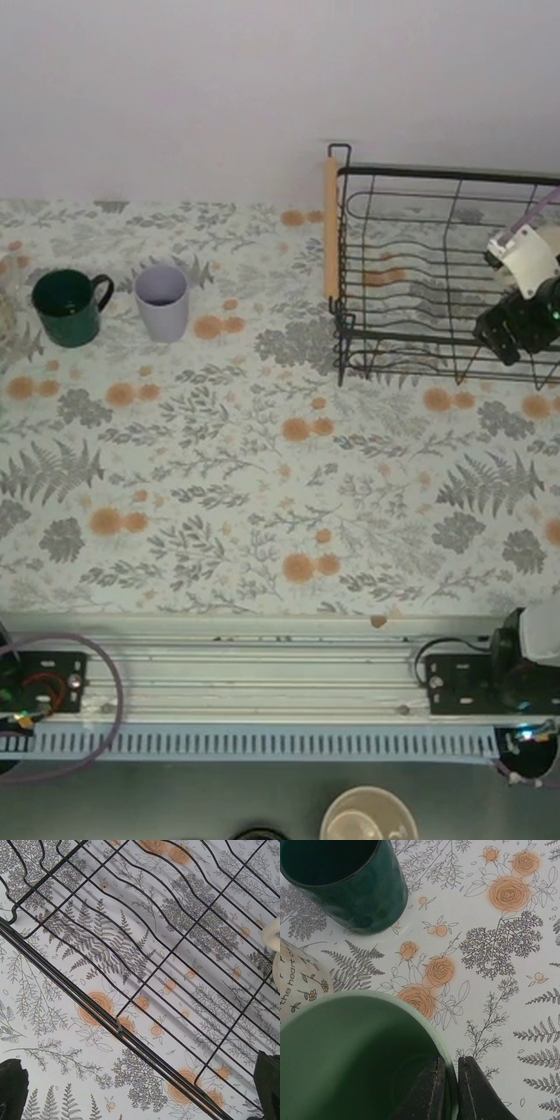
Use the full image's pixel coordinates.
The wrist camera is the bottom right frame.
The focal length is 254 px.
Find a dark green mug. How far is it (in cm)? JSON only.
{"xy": [344, 881], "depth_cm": 18.1}
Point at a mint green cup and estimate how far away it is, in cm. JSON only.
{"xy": [332, 1067], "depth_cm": 13.0}
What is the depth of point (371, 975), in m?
0.25
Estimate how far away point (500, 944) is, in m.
0.24
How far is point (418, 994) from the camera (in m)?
0.24
